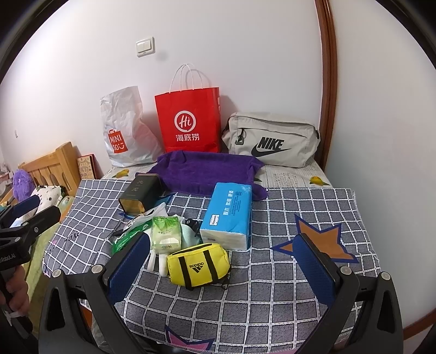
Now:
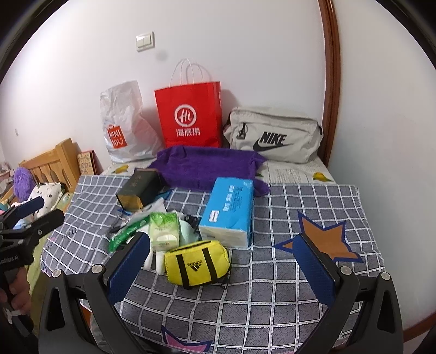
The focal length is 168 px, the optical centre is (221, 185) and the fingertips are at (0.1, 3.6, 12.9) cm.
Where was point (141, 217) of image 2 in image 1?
[144, 221]
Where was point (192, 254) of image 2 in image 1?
[194, 257]
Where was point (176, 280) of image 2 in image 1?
[179, 281]
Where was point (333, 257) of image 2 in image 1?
[331, 258]
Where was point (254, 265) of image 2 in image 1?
[252, 266]
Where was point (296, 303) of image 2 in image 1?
[293, 302]
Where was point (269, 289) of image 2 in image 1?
[268, 289]
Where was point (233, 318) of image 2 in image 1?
[233, 317]
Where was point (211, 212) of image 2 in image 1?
[211, 216]
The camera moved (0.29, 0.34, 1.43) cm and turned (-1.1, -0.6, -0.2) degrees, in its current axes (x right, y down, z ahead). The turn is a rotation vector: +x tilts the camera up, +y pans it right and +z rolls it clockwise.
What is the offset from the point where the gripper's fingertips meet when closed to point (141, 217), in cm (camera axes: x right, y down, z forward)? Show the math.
In image 1: (144, 221)
Lens distortion: small
With the camera's turn undone = (144, 221) rotated by (1.1, 0.6, 0.2) degrees = (146, 217)
Shift in x = 146 - 141 = 5 px, too small to triangulate
Depth by eye ≈ 31.5 cm
Right of the camera ≈ -16.5 cm
Down from the camera ≈ 6.6 cm
Offset = (right, down, depth) - fingertips = (-16.5, 6.6, 31.5) - (0.1, 3.6, 12.9) = (-16.6, 3.0, 18.6) cm
Between the fingers? no
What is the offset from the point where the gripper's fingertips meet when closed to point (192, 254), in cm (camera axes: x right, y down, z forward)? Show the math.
In image 1: (194, 257)
Lens distortion: small
With the camera's turn undone = (194, 257) rotated by (1.1, 0.6, 0.2) degrees = (196, 253)
Shift in x = 196 - 192 = 4 px, too small to triangulate
Depth by eye ≈ 26.4 cm
Right of the camera ≈ -4.9 cm
Down from the camera ≈ 11.8 cm
Offset = (right, down, depth) - fingertips = (-4.9, 11.8, 26.4) - (0.1, 3.6, 12.9) = (-5.0, 8.2, 13.5) cm
Between the fingers? no
